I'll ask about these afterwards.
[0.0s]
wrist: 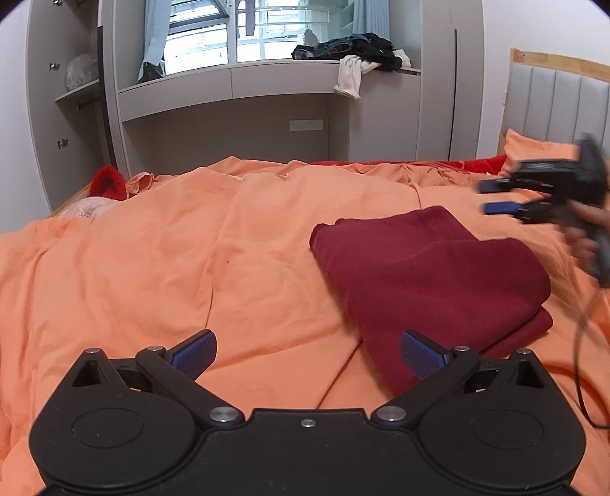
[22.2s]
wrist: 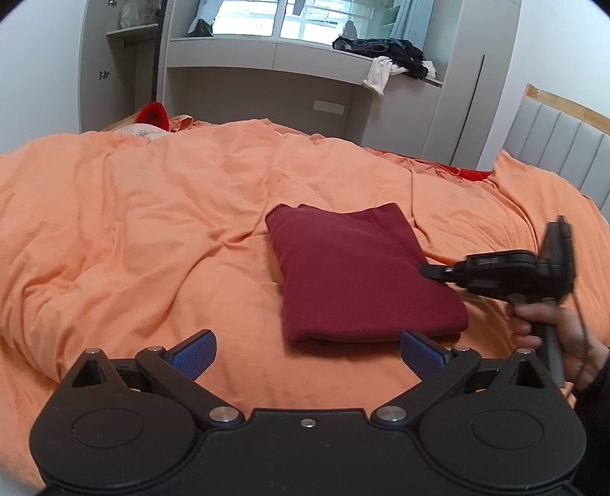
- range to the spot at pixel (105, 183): 46 cm
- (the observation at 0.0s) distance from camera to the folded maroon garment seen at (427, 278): 25 cm
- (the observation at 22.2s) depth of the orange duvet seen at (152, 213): 40 cm
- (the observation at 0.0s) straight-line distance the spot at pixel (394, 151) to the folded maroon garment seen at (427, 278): 173 cm
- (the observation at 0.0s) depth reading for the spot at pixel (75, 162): 143 cm
